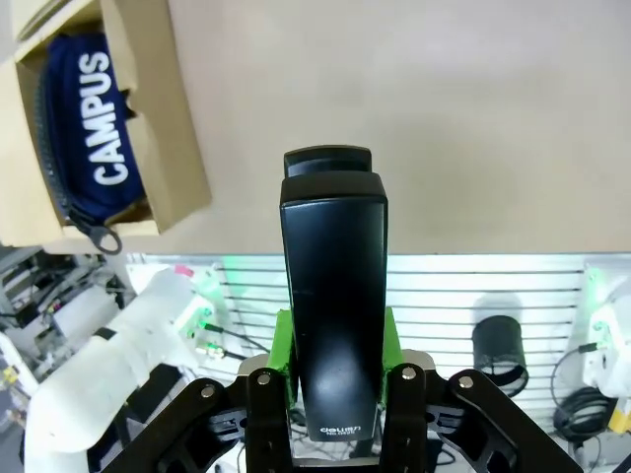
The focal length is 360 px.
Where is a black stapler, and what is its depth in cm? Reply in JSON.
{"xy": [334, 286], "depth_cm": 9.7}
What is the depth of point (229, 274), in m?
0.61
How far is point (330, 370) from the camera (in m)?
0.11
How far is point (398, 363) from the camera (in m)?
0.11
